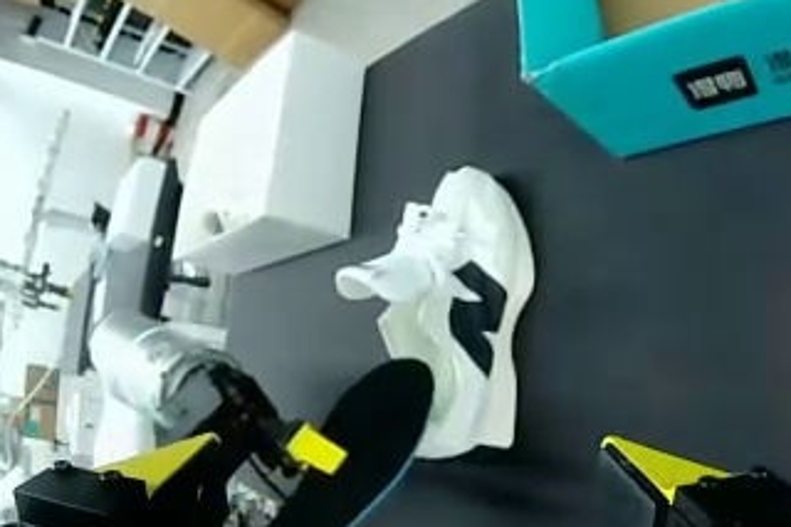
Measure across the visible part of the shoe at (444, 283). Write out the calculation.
Physical size ≈ 23.8 cm
Opposite edges: (406, 205), (513, 426)
Size in the image = √((513 − 406)² + (426 − 205)²) = 246 px
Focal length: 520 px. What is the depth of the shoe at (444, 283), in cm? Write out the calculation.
Depth = focal length × physical size ÷ size in the image = 520 × 23.8 ÷ 246 = 50.3 cm
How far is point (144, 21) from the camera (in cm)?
427.0
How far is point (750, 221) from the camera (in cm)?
35.4
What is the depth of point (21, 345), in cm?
340.1
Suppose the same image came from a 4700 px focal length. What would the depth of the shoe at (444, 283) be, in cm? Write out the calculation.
Depth = focal length × physical size ÷ size in the image = 4700 × 23.8 ÷ 246 = 454.7 cm
